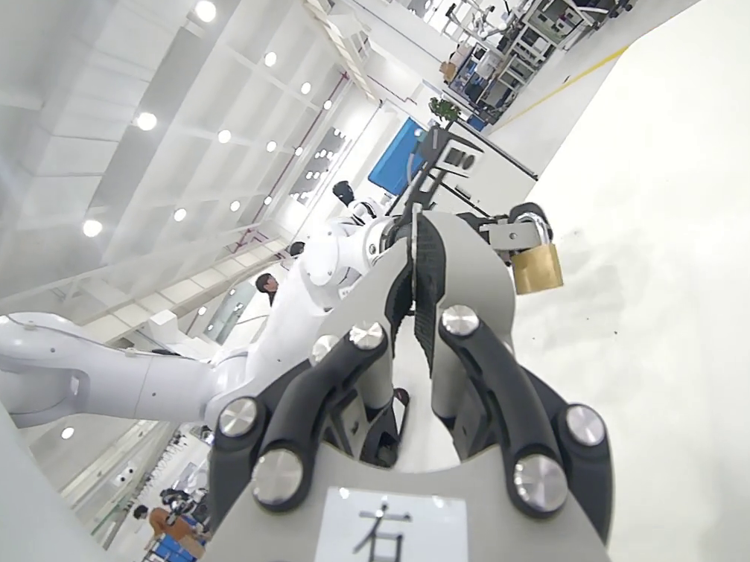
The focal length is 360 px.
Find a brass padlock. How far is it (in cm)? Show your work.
Pixel: (537, 269)
Opposite edges: (513, 255), (555, 248)
Size in pixels = sqrt((555 - 513)^2 + (255 - 248)^2) = 43 px
Physical size: about 3.2 cm
Distance from the camera = focal length * physical size / size in pixels = 360 * 3.2 / 43 = 26.8 cm
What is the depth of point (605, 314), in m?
0.279
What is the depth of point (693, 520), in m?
0.146
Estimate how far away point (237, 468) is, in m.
0.066
